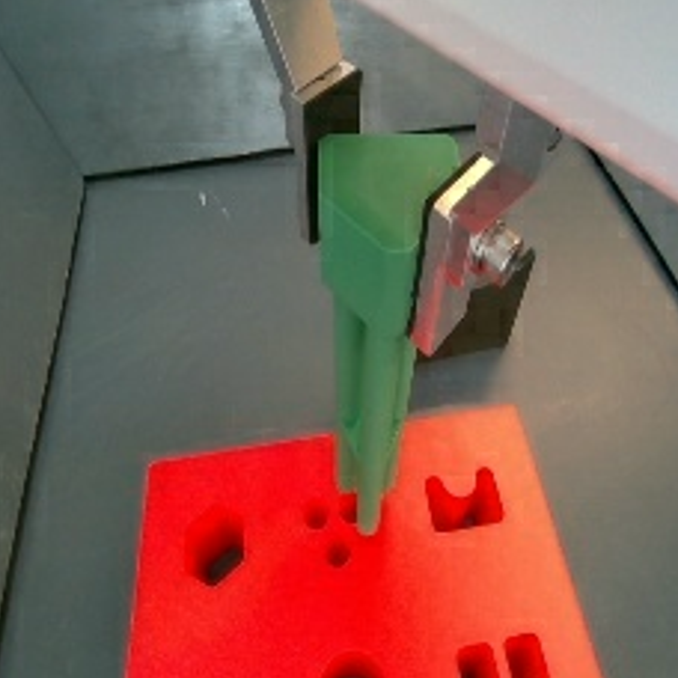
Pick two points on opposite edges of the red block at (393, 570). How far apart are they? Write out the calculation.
Physical size ≈ 23.0 cm
Edges: (138, 570), (566, 570)
Apparent size = 566 - 138 = 428 px
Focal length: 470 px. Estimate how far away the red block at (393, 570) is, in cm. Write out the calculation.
Distance from the camera = focal length * physical size / apparent size = 470 * 23.0 / 428 = 25.3 cm
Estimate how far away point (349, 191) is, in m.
0.129
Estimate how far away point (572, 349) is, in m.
0.384
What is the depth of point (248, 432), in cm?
34.5
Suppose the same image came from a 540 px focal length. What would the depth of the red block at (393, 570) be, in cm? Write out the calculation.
Distance from the camera = focal length * physical size / apparent size = 540 * 23.0 / 428 = 29.0 cm
